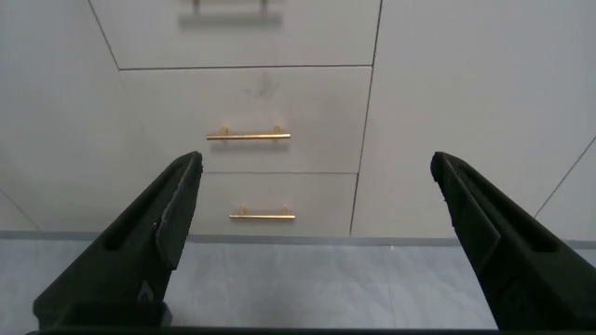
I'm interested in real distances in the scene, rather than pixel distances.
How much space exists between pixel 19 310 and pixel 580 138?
126.0cm

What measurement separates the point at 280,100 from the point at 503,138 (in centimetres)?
41.6

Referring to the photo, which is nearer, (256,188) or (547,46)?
(547,46)

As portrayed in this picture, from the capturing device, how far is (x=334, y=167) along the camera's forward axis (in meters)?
0.627

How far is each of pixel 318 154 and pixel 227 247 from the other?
1.372ft

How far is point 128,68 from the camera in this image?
1.631 feet

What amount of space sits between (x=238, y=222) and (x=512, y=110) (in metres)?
0.625

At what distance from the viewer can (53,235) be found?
0.860 meters

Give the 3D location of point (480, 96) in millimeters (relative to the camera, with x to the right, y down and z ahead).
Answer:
(305, -117, 506)

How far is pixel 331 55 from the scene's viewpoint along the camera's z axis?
0.469 metres

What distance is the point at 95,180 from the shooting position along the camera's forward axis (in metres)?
0.687

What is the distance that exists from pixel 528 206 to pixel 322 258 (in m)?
0.503

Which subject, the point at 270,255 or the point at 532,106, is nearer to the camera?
the point at 532,106

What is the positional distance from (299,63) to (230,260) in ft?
1.864

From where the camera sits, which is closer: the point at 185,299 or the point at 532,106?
the point at 532,106

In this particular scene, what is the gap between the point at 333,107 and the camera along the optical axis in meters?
0.531

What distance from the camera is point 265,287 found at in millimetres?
767

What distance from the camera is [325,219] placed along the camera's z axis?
0.742 meters

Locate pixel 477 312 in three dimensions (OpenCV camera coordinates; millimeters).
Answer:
(432, 351, 727)

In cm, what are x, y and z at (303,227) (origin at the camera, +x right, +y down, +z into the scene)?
(1.4, 15.5, 77.4)

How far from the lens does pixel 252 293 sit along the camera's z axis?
754 mm
